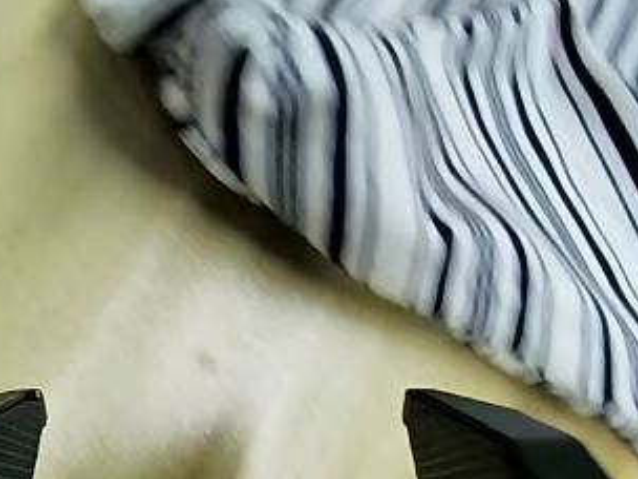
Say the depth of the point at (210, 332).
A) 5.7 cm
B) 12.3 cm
B
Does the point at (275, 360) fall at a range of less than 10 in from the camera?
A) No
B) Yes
B
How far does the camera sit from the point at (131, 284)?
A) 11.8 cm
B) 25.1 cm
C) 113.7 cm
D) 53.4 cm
A
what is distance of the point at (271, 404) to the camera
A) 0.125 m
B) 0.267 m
A
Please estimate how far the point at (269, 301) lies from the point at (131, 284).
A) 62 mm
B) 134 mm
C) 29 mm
C
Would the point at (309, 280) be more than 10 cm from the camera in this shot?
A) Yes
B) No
A
